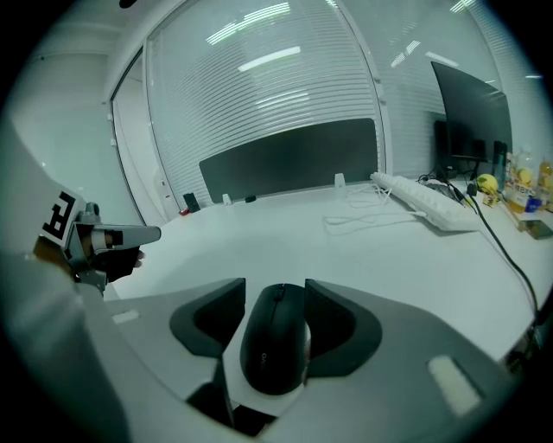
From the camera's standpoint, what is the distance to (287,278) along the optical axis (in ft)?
0.58

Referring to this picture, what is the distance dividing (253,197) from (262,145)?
0.757 ft

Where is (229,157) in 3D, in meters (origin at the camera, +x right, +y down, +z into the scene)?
(-0.210, -0.256, 0.540)

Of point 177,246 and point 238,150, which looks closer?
point 177,246

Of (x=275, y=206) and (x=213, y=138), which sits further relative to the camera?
(x=213, y=138)

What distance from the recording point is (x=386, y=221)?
0.728 ft

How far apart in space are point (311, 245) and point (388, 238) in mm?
138

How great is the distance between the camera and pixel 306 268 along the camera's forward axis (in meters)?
0.18

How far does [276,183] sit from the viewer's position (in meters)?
0.55

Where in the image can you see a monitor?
(471, 113)

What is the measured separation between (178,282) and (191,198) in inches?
23.63

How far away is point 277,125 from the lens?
46.2cm

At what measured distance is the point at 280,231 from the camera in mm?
298

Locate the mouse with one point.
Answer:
[277,346]

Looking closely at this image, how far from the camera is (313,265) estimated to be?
0.608ft

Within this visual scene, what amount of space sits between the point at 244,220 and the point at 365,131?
1.735ft

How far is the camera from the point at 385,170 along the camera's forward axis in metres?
0.43

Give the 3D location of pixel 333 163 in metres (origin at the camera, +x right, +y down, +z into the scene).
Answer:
(0.217, -0.193, 0.451)

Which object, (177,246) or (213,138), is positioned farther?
(213,138)
